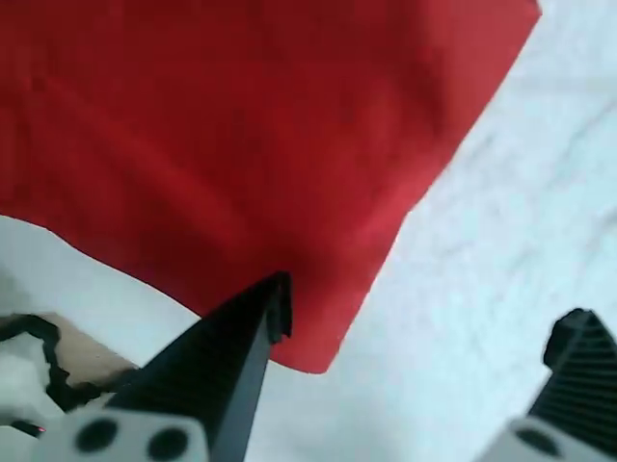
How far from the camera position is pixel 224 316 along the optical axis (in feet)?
0.370

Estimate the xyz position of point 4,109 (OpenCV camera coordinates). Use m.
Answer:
(-0.114, -0.044, 0.157)

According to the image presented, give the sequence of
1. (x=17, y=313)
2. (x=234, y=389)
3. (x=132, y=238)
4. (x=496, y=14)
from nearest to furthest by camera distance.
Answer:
(x=234, y=389), (x=496, y=14), (x=132, y=238), (x=17, y=313)

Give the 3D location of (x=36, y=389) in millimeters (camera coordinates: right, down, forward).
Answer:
(-131, 73, 201)

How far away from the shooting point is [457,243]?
186 millimetres

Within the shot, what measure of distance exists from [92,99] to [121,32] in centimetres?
2.6

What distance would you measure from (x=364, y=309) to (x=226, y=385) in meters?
0.119

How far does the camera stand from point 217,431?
0.077 m

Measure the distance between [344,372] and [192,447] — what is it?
0.154 metres

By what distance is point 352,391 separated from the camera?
22.1cm

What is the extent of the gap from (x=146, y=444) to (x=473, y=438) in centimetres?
20.9

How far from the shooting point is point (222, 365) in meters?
0.095

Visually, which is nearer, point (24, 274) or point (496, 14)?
point (496, 14)

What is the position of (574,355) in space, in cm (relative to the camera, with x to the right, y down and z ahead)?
(5.5, 2.7, 9.4)

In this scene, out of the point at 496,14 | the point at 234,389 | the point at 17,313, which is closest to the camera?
the point at 234,389

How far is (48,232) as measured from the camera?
0.623 feet

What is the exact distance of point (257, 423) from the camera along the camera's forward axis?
232mm

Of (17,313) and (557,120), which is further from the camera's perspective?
(17,313)

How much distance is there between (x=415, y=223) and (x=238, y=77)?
0.091 meters

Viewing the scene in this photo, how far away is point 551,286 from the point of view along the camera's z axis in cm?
19.3

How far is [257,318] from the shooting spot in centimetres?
11.3

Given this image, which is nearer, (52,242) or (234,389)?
(234,389)

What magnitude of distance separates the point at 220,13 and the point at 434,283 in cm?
13.7
